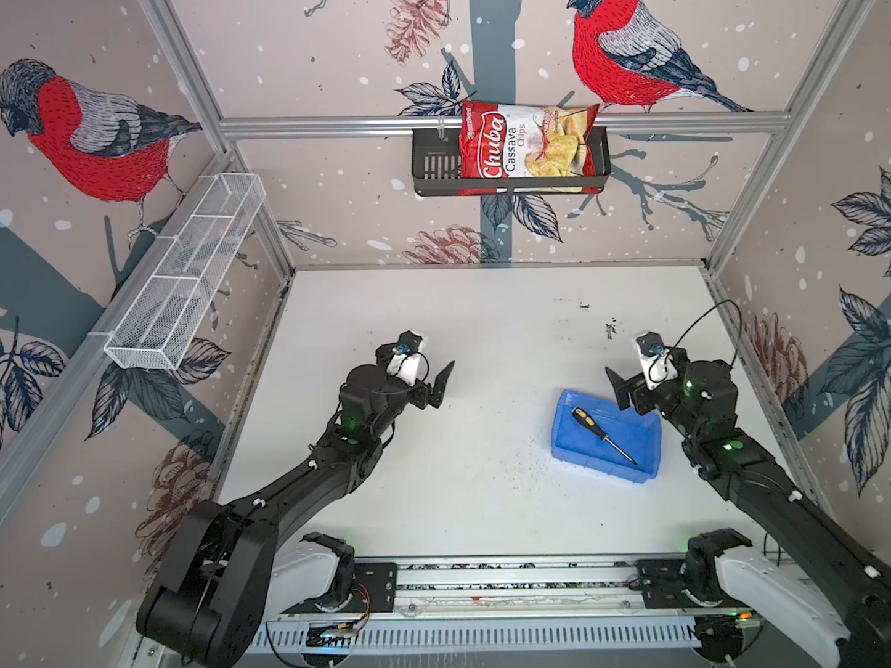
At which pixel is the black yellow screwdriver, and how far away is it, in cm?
(586, 418), 91.9 cm
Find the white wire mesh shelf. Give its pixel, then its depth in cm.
(178, 293), 76.3 cm
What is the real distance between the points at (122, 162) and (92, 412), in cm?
39.5
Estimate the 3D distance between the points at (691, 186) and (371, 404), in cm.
91.2
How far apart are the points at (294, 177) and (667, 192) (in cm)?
90.7
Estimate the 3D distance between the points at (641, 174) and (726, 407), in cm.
64.3
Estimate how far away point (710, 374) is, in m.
0.627
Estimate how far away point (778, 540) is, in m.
0.522
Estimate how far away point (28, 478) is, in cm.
52.4
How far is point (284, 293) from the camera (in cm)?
123.6
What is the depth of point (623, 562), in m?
0.780
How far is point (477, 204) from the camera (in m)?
1.133
